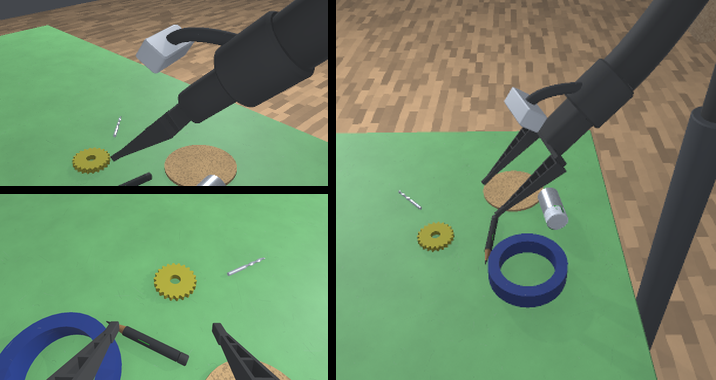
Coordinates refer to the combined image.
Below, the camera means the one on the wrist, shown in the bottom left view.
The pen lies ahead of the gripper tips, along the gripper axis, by 36 mm.
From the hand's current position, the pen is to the left.
